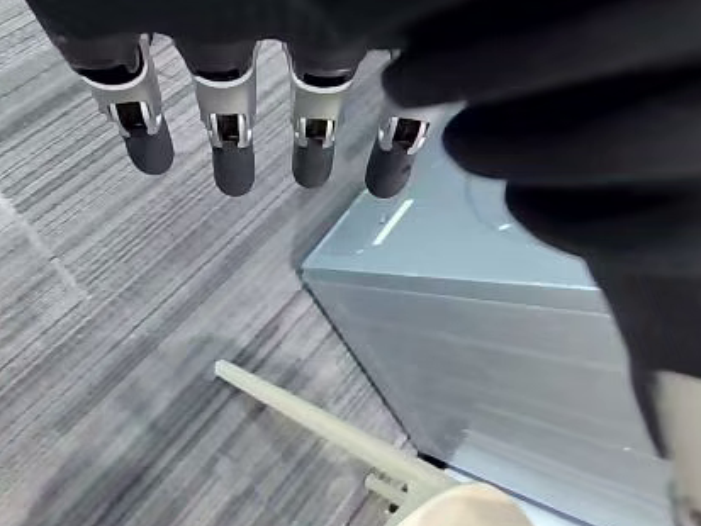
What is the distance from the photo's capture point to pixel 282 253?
0.781 meters

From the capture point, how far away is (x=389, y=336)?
780 millimetres

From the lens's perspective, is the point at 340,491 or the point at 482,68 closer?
the point at 482,68

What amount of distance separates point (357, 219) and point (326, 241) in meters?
0.060

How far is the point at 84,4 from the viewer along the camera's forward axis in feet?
0.253

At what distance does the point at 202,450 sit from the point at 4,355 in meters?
0.294

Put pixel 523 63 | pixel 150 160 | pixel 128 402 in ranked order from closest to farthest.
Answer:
pixel 523 63
pixel 150 160
pixel 128 402

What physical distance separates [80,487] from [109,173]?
1.278ft

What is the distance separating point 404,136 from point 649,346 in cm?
7.9

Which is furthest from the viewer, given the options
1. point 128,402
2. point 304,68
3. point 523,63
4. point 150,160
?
point 128,402

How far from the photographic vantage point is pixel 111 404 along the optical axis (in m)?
0.645

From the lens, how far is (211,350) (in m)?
0.725

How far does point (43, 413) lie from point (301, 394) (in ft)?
1.204

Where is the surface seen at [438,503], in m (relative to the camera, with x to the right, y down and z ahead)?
(0.067, 0.183, 0.407)

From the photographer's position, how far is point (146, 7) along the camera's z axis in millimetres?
78

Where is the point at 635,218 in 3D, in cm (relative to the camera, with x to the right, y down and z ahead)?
(3.7, -0.6, 6.8)

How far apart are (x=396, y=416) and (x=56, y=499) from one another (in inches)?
21.69

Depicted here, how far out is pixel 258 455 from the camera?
2.597ft

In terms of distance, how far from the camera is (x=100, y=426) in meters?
0.640

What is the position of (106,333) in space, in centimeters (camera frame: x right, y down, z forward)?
(-30.7, 8.8, 63.3)

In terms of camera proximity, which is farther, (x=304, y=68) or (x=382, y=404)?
(x=382, y=404)

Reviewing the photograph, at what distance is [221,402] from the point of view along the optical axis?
74.3 cm
